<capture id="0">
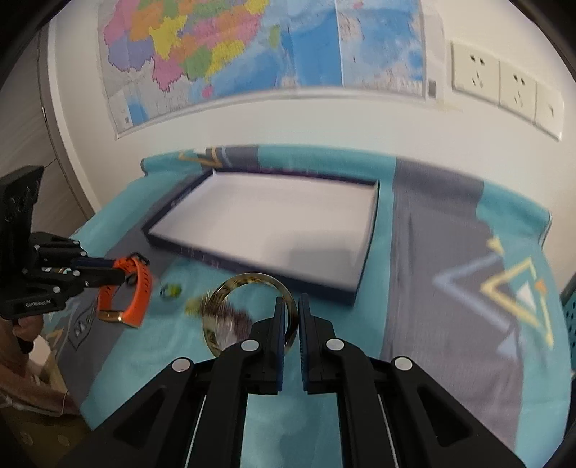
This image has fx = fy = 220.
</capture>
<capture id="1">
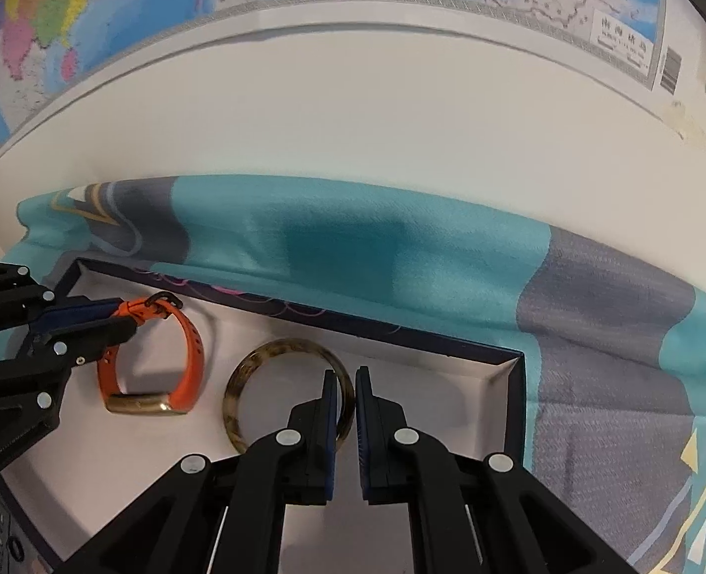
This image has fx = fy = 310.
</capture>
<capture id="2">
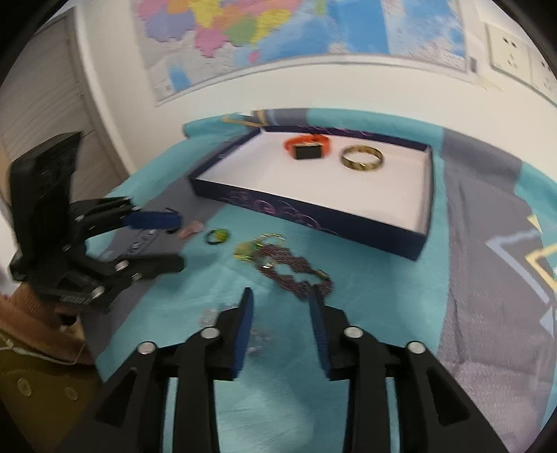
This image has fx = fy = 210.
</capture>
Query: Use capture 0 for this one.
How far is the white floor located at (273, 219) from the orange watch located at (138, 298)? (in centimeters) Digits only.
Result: 19.4
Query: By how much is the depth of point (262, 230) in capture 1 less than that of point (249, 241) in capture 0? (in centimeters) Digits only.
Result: 7.2
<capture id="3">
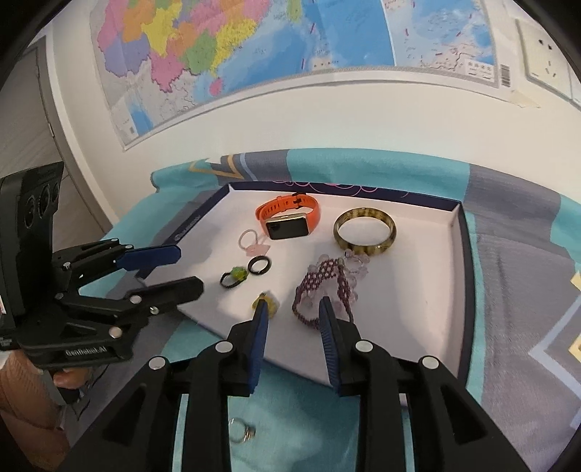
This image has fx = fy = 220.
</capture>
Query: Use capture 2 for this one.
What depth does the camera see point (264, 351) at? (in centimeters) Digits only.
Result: 13.3
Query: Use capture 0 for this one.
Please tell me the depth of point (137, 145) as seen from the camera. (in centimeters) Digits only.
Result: 54.0
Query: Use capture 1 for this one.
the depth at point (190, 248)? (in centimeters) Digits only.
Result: 22.0
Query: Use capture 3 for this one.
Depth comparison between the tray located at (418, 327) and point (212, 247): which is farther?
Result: point (212, 247)
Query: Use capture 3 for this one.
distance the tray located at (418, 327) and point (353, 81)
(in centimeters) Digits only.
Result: 27.3
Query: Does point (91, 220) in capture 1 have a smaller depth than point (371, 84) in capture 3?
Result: No
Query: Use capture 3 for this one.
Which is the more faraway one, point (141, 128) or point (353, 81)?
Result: point (141, 128)
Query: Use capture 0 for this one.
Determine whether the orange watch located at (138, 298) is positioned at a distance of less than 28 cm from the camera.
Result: Yes
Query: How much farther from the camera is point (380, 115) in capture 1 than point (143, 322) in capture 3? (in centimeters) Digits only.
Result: 3.8
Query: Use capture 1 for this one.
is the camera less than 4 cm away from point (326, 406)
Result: No
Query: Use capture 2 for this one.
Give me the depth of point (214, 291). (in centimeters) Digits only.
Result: 17.5
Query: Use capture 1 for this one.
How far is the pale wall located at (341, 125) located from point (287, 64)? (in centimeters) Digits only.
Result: 4.7
